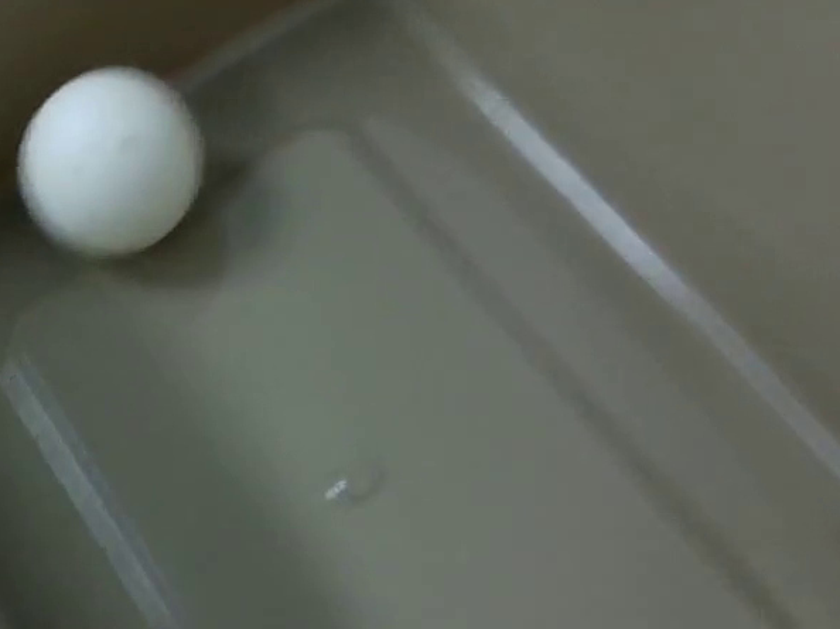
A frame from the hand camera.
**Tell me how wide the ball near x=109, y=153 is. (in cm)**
4.4 cm

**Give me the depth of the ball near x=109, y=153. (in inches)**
11.0 in

